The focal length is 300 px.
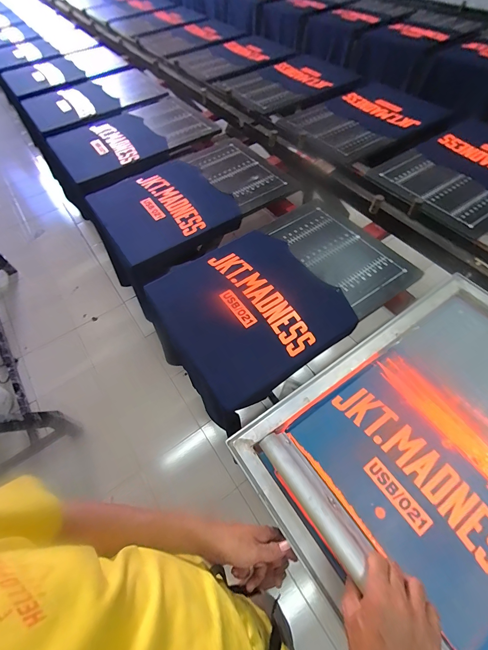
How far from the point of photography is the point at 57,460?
4.149 ft

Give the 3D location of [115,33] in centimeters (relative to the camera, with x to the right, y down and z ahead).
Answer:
(-72.3, -164.6, 167.6)

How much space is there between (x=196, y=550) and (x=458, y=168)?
1.229 meters

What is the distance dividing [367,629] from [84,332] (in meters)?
1.641

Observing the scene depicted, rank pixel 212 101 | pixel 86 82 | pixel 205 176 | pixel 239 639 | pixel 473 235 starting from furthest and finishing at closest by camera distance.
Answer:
pixel 86 82, pixel 212 101, pixel 205 176, pixel 473 235, pixel 239 639

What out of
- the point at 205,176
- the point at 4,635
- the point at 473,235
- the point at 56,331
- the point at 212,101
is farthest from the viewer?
the point at 56,331

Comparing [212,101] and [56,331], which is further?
[56,331]

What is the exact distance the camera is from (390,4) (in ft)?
6.050

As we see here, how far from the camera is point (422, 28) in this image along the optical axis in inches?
65.25

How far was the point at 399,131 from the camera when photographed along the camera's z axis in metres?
1.072

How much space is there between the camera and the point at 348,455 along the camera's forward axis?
53.3cm

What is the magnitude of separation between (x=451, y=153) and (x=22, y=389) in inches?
75.87

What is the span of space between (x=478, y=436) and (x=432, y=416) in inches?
3.04

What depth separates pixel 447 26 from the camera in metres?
1.644

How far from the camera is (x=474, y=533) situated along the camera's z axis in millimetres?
459

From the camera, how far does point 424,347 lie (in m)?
0.634

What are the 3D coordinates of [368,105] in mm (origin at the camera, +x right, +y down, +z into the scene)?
(496, -870, 1180)

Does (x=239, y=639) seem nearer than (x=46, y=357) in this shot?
Yes

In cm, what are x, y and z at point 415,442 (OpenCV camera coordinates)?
(30.8, 21.2, 53.5)

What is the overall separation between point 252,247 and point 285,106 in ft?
2.923

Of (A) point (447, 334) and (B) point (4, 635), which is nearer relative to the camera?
(B) point (4, 635)

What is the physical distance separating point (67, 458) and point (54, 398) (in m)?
0.283

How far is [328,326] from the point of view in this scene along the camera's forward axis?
66.2 centimetres
